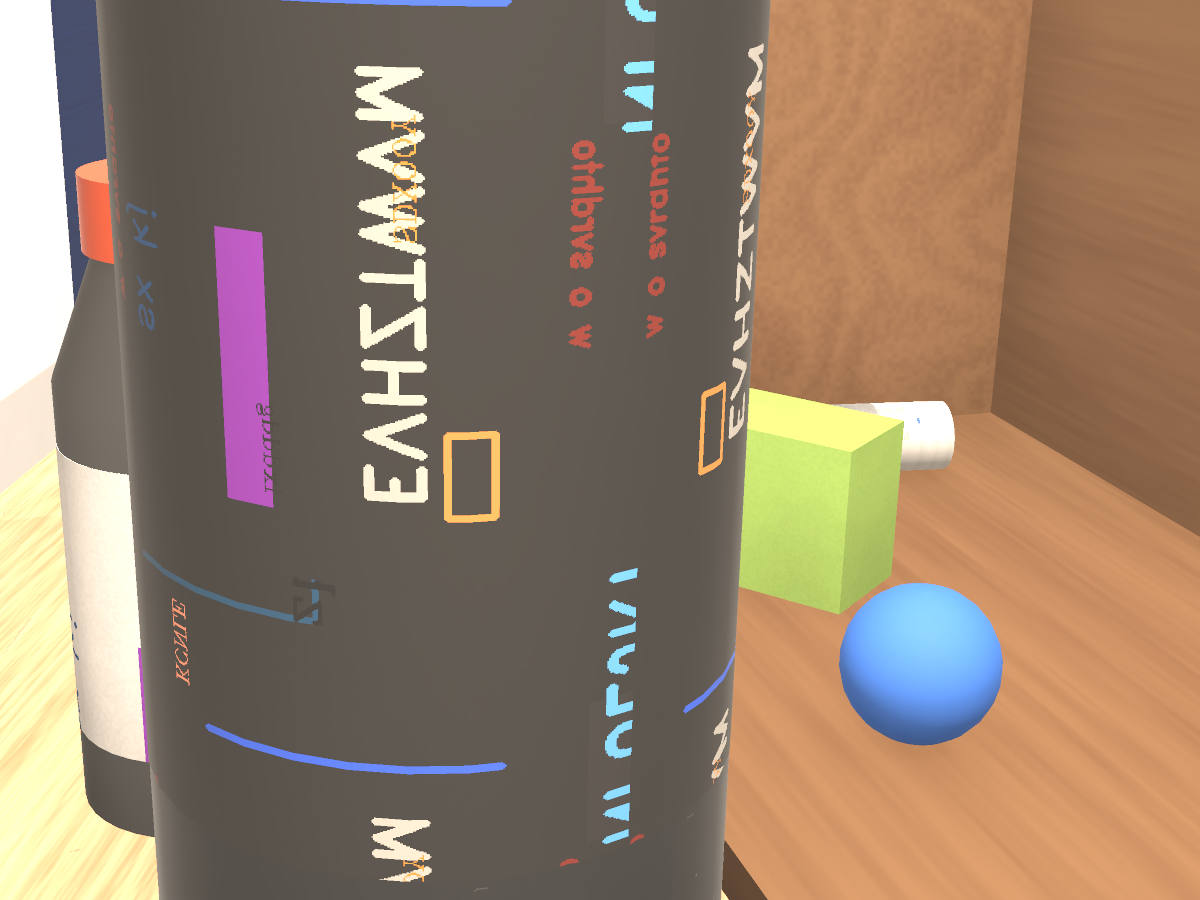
Given the spot at pixel 494,453 and the spot at pixel 749,779, return the one closer to the camera.
Answer: spot at pixel 494,453
What's the camera depth reading for the spot at pixel 762,73 in millimeters? No need to be exact. Leave out the unit.
Answer: 226
I want the one farther from the camera, the ball at pixel 920,664 or the spot at pixel 730,412.
Answer: ball at pixel 920,664
am i right that the spot at pixel 481,863 is further from camera than the spot at pixel 945,318
Yes or no?
Answer: no
